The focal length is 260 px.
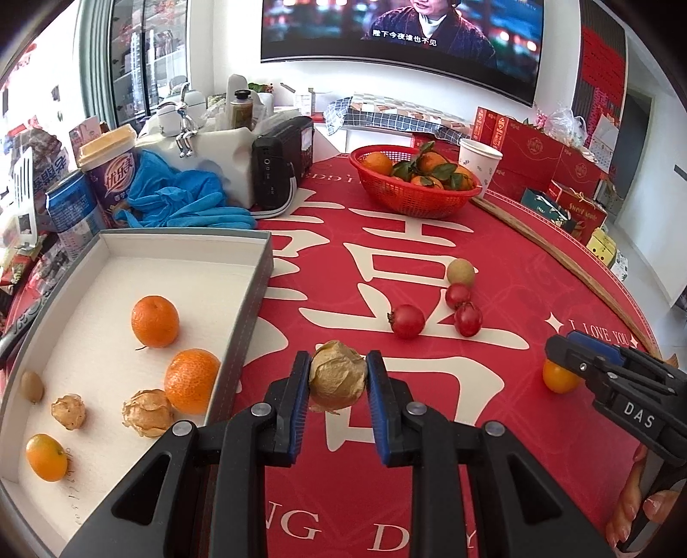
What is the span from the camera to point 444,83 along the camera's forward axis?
4.009ft

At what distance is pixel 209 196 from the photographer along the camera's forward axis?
226 millimetres

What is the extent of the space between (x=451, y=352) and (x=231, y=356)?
0.468ft

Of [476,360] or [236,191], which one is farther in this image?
[236,191]

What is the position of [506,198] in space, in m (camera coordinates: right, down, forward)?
(0.313, -0.175, 0.390)

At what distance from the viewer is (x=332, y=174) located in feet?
1.216

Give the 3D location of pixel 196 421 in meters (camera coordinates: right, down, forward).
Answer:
(-0.081, 0.074, 0.123)

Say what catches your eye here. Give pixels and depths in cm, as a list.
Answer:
- radio (281, 161): 23.9 cm
- brown round fruit (460, 271): 20.1 cm
- paper cup (479, 165): 31.6 cm
- papery husked fruit (337, 377): 10.0 cm
- white tray (253, 275): 16.1 cm

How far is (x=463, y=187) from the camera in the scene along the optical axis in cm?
27.0

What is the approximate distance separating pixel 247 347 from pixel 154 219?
0.190 m

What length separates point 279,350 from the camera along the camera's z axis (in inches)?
6.55

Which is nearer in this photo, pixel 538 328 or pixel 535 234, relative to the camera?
pixel 538 328

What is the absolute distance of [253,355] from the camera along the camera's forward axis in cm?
16.3

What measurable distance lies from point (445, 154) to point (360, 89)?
31.58 inches

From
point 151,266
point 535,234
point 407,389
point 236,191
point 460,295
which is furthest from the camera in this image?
point 535,234

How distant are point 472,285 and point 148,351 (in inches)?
10.72

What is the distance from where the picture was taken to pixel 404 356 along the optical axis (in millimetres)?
168

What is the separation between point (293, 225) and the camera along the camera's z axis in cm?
26.7
